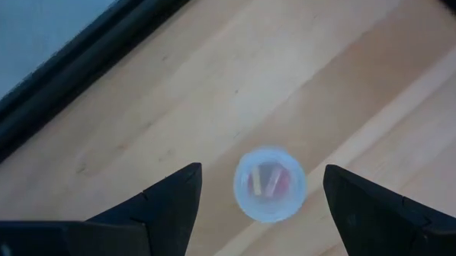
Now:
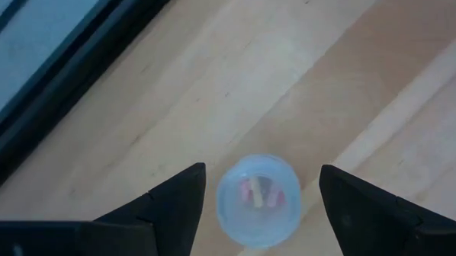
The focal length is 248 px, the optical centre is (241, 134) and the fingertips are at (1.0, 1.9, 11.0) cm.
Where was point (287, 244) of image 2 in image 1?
[290, 222]
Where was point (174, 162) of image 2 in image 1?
[183, 149]
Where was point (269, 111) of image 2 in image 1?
[275, 110]
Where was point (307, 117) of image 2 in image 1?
[308, 117]
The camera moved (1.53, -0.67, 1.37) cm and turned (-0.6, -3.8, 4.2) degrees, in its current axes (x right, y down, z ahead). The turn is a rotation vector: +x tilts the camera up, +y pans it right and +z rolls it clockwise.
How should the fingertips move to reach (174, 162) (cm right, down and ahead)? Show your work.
Match in image 1: (183, 149)
Lens distortion: small
Corrected for the turn = (183, 149) rotated by (0.6, 3.8, -4.2) degrees = (201, 150)
Parallax in x = 201 - 174 = 27 px
Pixels from centre = 201 - 241 = -40 px
Depth = (focal length × move right - pixels from centre × move ahead) / parallax = (248 × 1.53 - (-40) × 1.37) / 27 = (379.44 - (-54.8)) / 27 = 434.24 / 27 = 16.1 cm
Right of the camera = (x - centre x) × depth / focal length = (174 - 241) × 16.1 / 248 = -4.3 cm
Down from the camera = (y - centre y) × depth / focal length = (162 - 134) × 16.1 / 248 = 1.8 cm
From the fingertips = (right, down, depth) - fingertips = (-4.3, 1.8, 16.1) - (1.0, 1.9, 11.0) = (-5.3, -0.1, 5.1) cm
Between the fingers? no
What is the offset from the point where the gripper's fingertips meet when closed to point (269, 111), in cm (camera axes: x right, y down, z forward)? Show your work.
Match in image 1: (275, 110)
Lens distortion: small
Corrected for the turn = (275, 110) rotated by (0.6, 3.8, -4.2) degrees = (290, 104)
Parallax in x = 290 - 269 = 21 px
Pixels from centre = 290 - 241 = 49 px
Depth = (focal length × move right - pixels from centre × move ahead) / parallax = (248 × 1.53 - 49 × 1.37) / 21 = (379.44 - 67.13) / 21 = 312.31 / 21 = 14.9 cm
Right of the camera = (x - centre x) × depth / focal length = (269 - 241) × 14.9 / 248 = 1.7 cm
Down from the camera = (y - centre y) × depth / focal length = (111 - 134) × 14.9 / 248 = -1.4 cm
From the fingertips = (right, down, depth) - fingertips = (1.7, -1.4, 14.9) - (1.0, 1.9, 11.0) = (0.7, -3.3, 3.9) cm
Between the fingers? no
